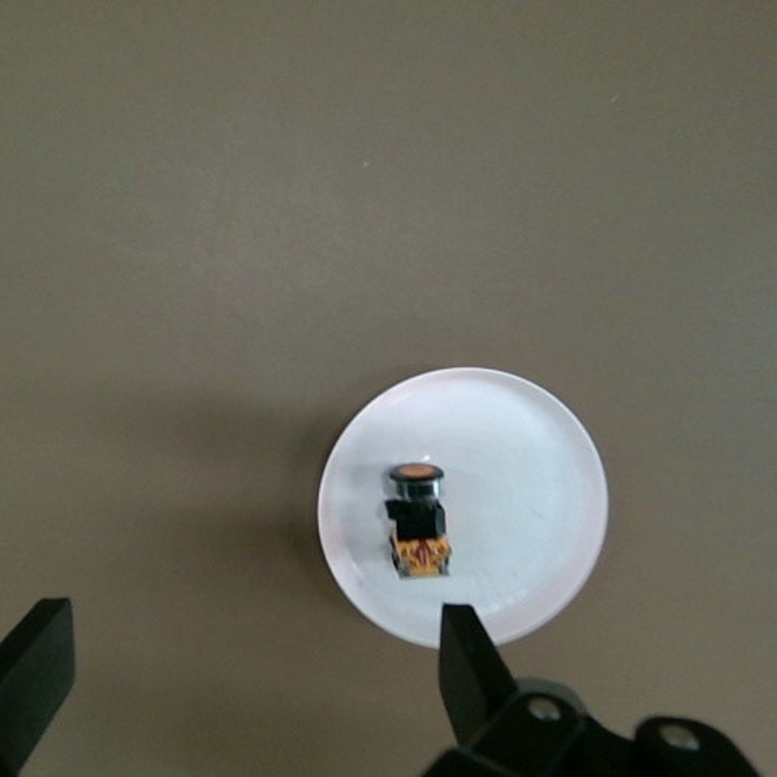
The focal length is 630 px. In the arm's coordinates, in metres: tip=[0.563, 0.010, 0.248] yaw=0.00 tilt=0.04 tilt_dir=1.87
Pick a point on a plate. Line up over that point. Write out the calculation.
Plate: at (510, 437)
Going straight down, the gripper lands at: (287, 450)
Error right in the picture ≈ 0.143 m
Error up in the picture ≈ 0.009 m
Picture right, in the arm's axes = (cos(yaw), sin(yaw)) = (cos(0.00), sin(0.00)) = (1.000, 0.000)
Picture up, in the arm's axes = (-sin(yaw), cos(yaw)) = (0.000, 1.000)
Move = error right * picture right + error up * picture up = 0.143 * (1.000, 0.000) + 0.009 * (0.000, 1.000) = (0.143, 0.009) m
Target = tip + move = (0.563, 0.010) + (0.143, 0.009) = (0.706, 0.019) m
Distance to move = sqrt(0.143^2 + 0.009^2) = 0.143 m
Lined up to begin with (within 0.02 m)? 0.143 >= 0.02, so no
